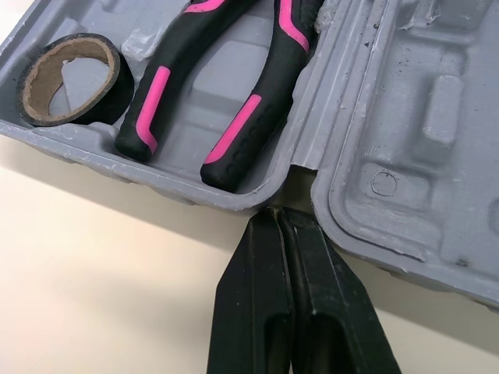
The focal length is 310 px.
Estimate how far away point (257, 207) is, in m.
0.09
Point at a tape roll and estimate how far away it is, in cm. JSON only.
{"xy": [40, 81], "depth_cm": 12.4}
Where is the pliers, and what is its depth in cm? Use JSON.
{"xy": [205, 19], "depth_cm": 11.4}
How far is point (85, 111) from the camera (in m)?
0.11
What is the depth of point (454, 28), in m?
0.11
